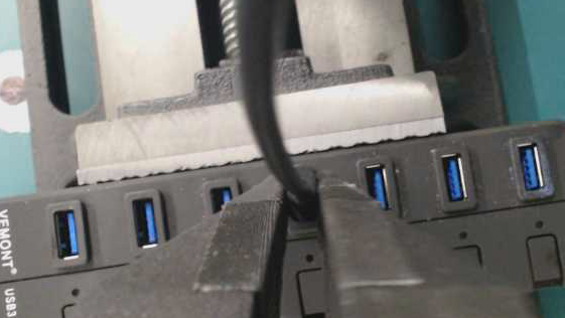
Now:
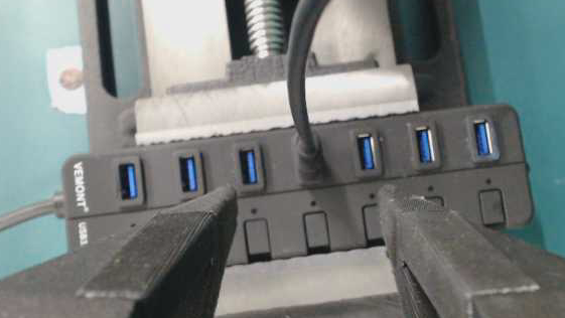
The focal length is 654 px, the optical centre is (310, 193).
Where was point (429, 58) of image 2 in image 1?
[455, 57]
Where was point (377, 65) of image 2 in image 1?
[390, 73]
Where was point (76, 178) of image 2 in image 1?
[0, 230]
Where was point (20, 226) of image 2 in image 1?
out of view
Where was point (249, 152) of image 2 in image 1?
[224, 191]
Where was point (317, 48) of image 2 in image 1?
[313, 51]
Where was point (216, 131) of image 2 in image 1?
[181, 164]
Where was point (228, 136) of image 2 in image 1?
[196, 170]
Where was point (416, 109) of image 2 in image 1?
[442, 129]
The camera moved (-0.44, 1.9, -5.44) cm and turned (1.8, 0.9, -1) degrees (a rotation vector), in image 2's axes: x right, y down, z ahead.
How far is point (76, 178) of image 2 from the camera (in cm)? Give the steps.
Same point in image 1: (0, 230)
Lens distortion: small
With the camera's turn undone = (0, 230) rotated by (-1.8, -0.9, 1) degrees = (-14, 245)
Disparity in x = -14 - 76 = -90 px
Pixels from centre = -14 - 310 = -324 px
Depth = (focal length * move right - pixels from centre * move ahead) / disparity = (654 * (-0.44) - (-324) * (-5.44)) / (-90) = (-287.76 - 1762.56) / (-90) = -2050.32 / (-90) = 22.8 cm
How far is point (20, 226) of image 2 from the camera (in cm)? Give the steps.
Same point in image 1: out of view, so can't triangulate
Depth by eye ≈ 28.1 cm
